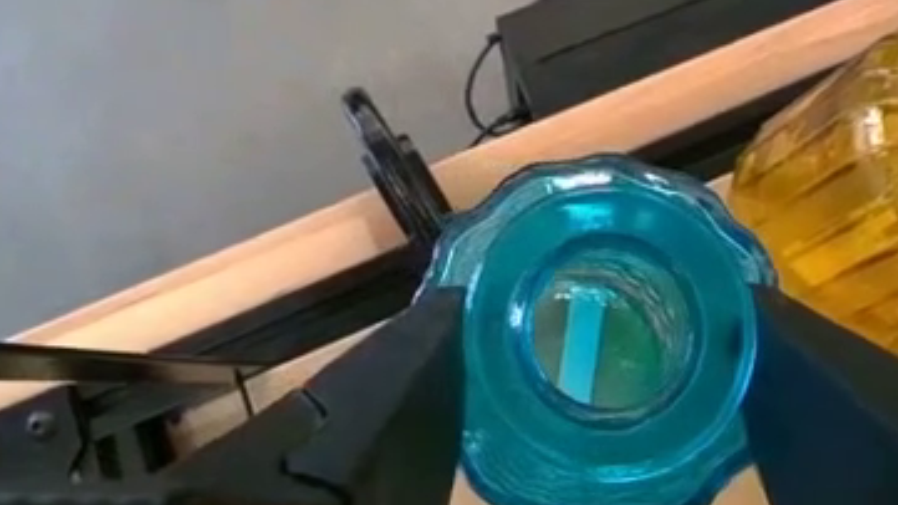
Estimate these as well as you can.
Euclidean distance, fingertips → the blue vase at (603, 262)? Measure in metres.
About 0.012 metres

